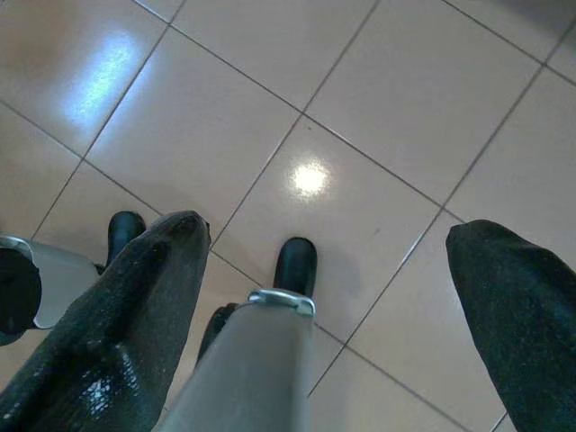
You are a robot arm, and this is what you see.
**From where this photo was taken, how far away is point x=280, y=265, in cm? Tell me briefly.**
Maybe 63.0 cm.

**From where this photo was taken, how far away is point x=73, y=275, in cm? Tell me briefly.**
Maybe 44.9 cm.

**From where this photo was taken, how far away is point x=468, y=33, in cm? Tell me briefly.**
Maybe 62.2 cm.

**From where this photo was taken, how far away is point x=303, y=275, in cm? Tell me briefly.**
Maybe 61.4 cm.

